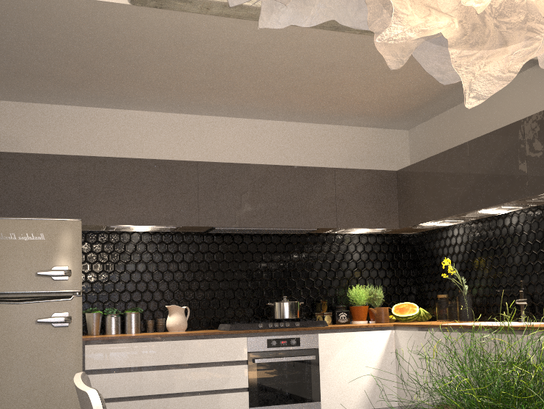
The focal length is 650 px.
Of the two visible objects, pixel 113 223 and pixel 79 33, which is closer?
pixel 79 33

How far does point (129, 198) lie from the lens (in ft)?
16.4

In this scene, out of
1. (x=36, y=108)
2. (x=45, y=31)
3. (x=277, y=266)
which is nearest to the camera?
(x=45, y=31)

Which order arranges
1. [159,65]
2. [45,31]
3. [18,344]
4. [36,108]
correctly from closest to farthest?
[45,31] → [18,344] → [159,65] → [36,108]

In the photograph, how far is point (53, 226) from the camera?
4.43 meters

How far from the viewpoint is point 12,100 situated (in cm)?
513

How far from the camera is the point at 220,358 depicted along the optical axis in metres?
4.76

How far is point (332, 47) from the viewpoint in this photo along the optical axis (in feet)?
14.1

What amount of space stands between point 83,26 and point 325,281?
9.90 ft

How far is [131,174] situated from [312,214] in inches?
60.0

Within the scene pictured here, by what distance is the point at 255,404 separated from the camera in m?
4.79

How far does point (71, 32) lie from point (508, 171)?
295 centimetres

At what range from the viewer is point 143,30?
397cm

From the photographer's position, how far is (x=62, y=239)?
444 centimetres

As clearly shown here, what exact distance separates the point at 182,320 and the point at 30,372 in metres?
1.29

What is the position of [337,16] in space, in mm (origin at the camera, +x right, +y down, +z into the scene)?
(165, -474, 1677)

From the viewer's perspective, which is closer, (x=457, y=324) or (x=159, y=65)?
(x=159, y=65)

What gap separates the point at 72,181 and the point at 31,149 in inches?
21.9

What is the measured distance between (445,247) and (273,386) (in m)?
1.98

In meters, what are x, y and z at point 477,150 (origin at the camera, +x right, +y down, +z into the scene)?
(1.50, -0.39, 4.75)

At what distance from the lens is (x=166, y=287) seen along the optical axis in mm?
5312

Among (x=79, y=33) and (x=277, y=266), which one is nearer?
(x=79, y=33)

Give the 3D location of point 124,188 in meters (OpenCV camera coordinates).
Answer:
(-1.13, -0.12, 4.99)
